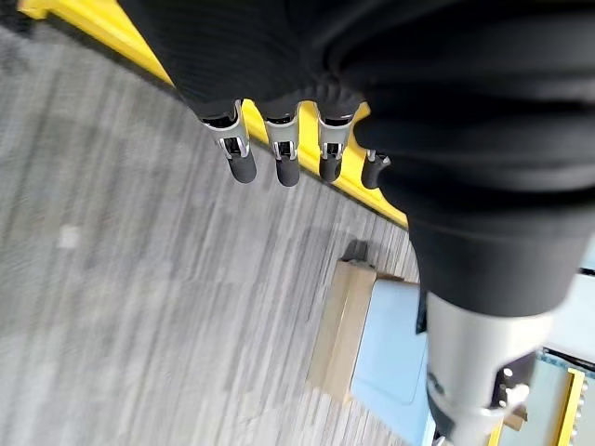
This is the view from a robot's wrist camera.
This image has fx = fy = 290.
- 0.7 m — is the spot at pixel column 50, row 269 closer than that to the camera? Answer yes or no.
- Yes
- Looking at this photo, is the spot at pixel column 310, row 203 or the spot at pixel column 128, row 35 farther from where the picture was taken?
- The spot at pixel column 310, row 203
- So how far away from us is the spot at pixel column 454, row 355 in this picture (m)?
- 0.081 m
